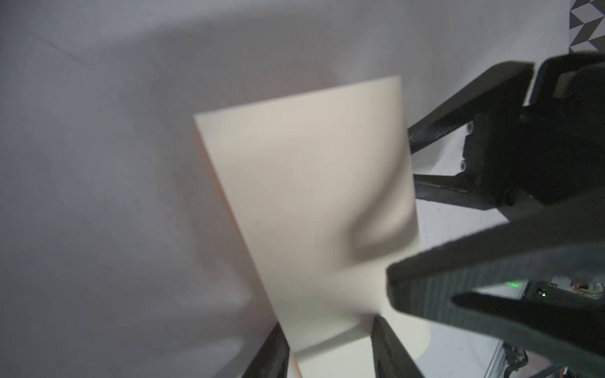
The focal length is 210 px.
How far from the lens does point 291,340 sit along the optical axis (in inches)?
3.71

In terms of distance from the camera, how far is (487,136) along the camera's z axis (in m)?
0.106

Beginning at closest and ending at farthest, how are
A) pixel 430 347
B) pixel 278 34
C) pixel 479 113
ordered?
pixel 278 34
pixel 479 113
pixel 430 347

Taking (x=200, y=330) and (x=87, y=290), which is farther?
(x=200, y=330)

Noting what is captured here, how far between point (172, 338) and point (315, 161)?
3.16 inches

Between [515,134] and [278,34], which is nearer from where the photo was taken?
[278,34]

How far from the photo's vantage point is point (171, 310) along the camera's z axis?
0.251 ft

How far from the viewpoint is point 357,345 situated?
3.79 inches

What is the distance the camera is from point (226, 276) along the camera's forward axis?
0.281 ft

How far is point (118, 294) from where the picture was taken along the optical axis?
67 millimetres

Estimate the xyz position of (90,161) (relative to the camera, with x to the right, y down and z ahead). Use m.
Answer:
(-0.060, -0.008, 0.058)

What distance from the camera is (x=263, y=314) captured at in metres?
0.097

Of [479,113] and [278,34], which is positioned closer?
[278,34]

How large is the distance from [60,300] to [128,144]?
1.77 inches

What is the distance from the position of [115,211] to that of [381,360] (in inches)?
3.86

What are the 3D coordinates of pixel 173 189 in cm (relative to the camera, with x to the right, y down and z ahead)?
(-4.4, -0.1, 6.9)

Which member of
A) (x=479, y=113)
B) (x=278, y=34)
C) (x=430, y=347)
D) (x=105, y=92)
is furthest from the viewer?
(x=430, y=347)

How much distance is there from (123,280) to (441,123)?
0.141 metres

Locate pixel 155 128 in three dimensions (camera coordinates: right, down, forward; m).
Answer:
(-0.046, -0.018, 0.063)

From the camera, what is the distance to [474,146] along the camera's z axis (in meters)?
0.114

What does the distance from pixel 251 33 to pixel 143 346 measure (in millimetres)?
108

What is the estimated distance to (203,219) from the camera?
76mm

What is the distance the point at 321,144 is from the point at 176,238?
58 millimetres
